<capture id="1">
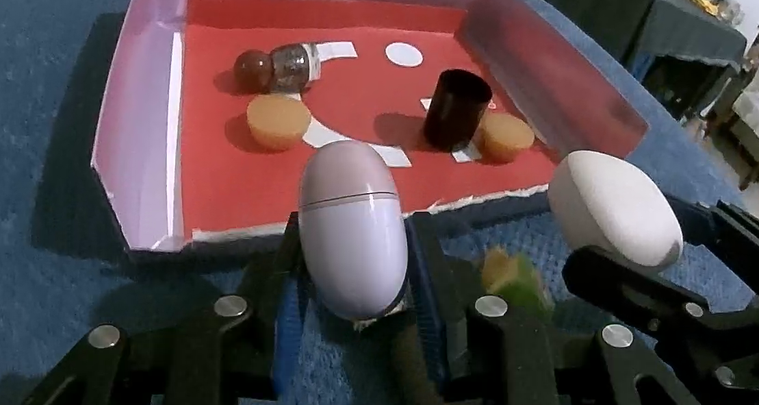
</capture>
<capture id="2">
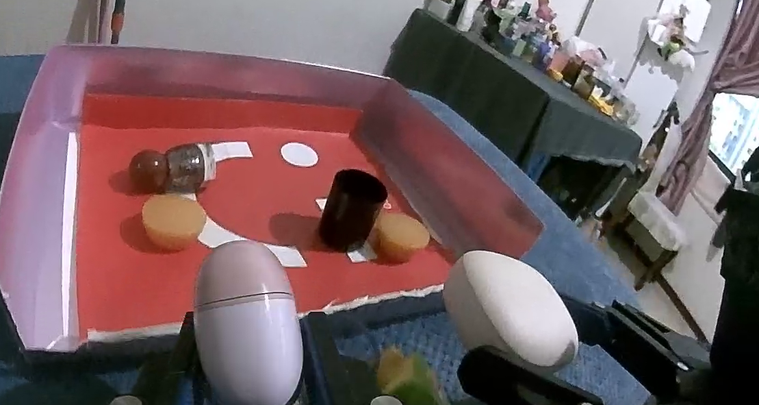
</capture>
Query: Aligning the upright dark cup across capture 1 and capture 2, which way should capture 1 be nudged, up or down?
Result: down
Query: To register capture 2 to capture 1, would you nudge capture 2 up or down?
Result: up
